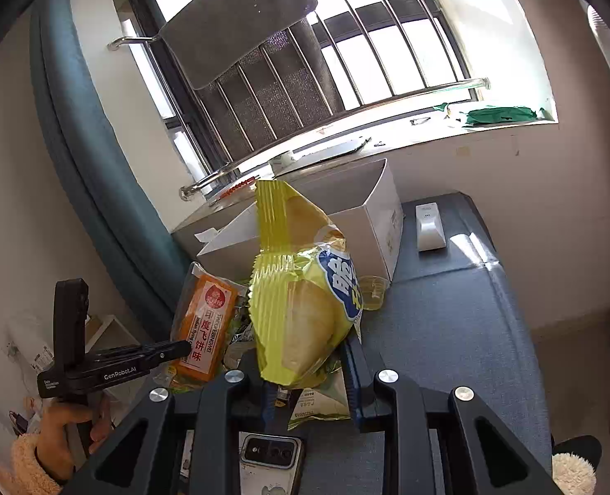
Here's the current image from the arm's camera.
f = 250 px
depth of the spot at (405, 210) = 49 cm
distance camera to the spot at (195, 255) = 84 cm
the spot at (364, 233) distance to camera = 29 cm
